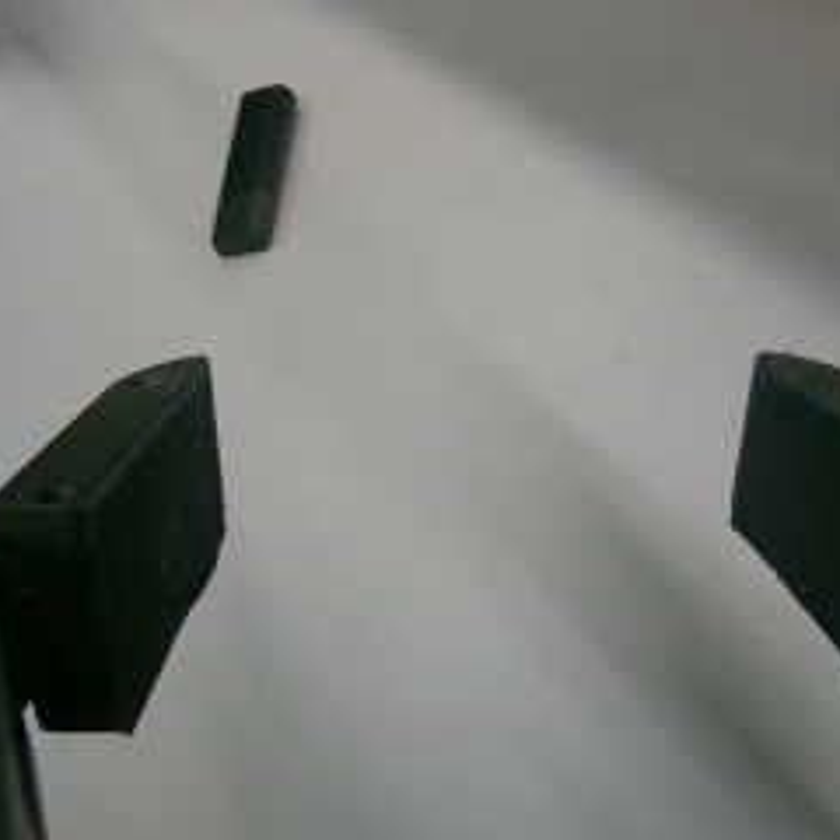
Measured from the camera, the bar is 221 mm away.
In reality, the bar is 17 mm wide.
